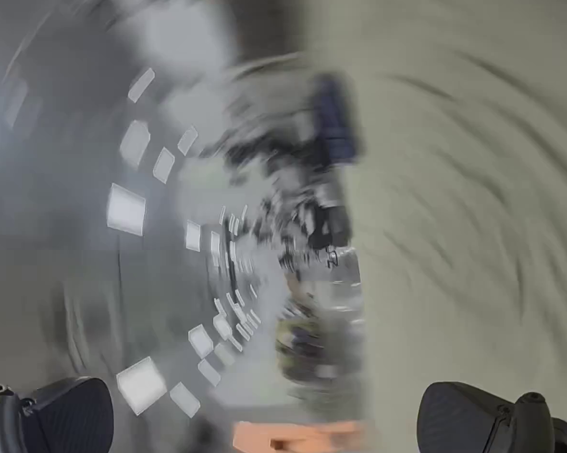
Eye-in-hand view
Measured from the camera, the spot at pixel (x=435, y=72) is 352 millimeters away.
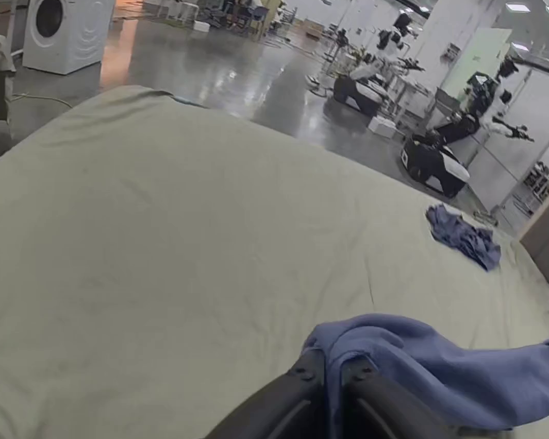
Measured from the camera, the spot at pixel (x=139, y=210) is 521 millimeters away.
